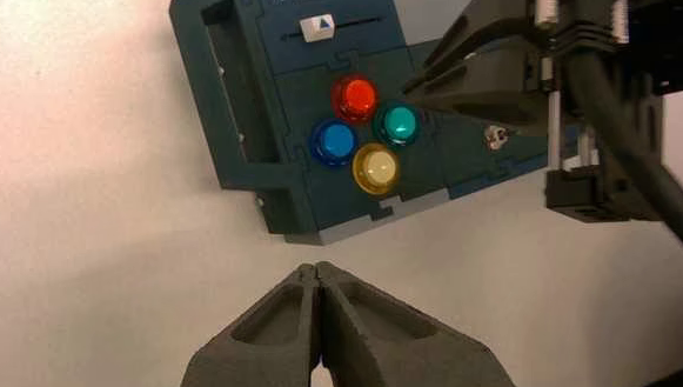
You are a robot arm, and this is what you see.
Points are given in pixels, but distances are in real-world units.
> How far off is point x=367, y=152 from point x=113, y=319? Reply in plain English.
Roughly 21 cm in a straight line.
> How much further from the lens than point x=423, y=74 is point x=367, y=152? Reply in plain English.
It's 6 cm farther away.
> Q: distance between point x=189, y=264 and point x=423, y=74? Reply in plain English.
22 cm
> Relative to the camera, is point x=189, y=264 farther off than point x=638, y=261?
no
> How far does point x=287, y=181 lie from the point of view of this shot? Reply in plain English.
Depth: 31 cm.
